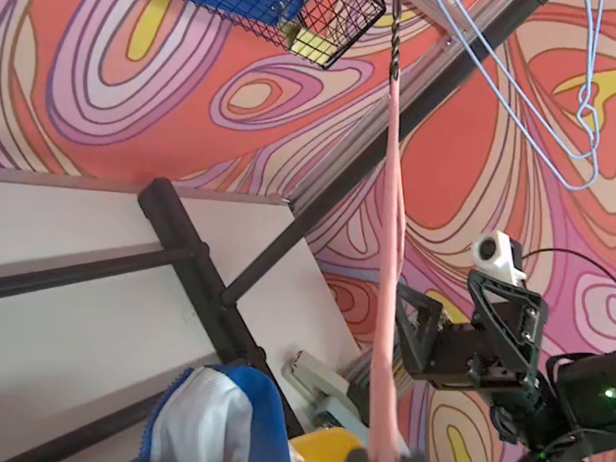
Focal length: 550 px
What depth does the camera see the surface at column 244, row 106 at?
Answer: It's roughly 0.830 m from the lens.
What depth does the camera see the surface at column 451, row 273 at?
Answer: It's roughly 0.889 m from the lens.
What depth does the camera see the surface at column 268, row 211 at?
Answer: It's roughly 0.992 m from the lens.
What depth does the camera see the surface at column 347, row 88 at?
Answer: It's roughly 0.897 m from the lens.
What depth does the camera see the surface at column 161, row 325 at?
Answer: It's roughly 0.704 m from the lens.
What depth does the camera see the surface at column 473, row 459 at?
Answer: It's roughly 0.860 m from the lens.
